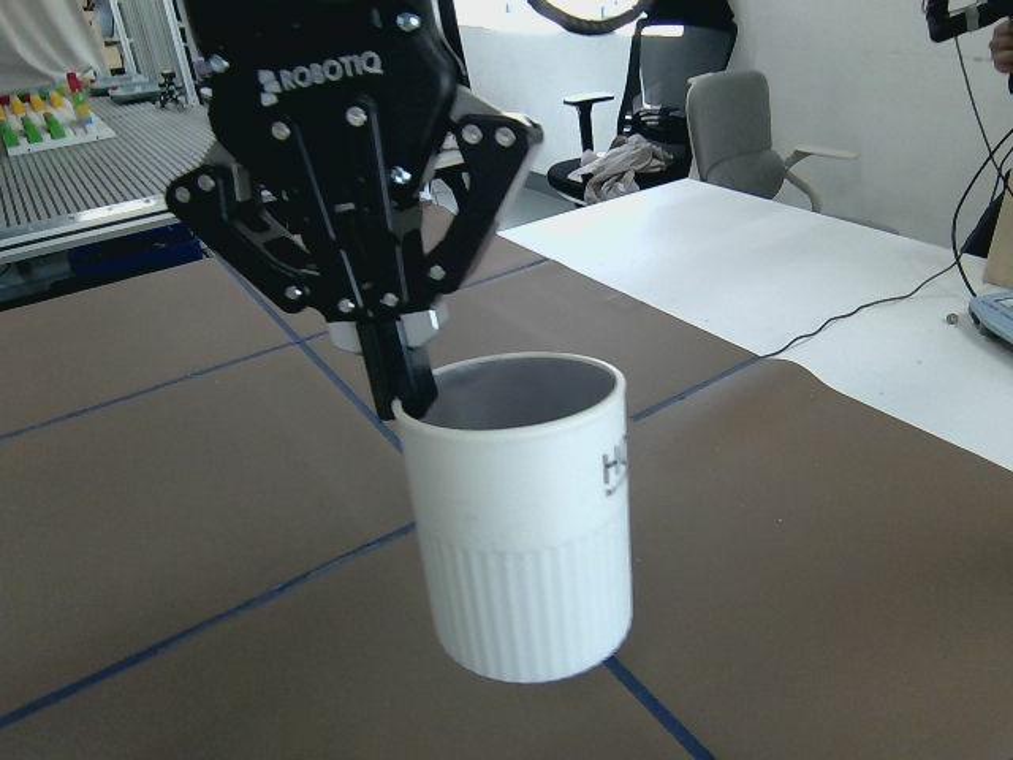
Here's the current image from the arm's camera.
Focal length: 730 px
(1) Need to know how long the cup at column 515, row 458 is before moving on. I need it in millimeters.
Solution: 120
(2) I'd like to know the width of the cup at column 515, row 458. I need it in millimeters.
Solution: 75
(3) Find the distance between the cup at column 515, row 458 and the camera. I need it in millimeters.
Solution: 232
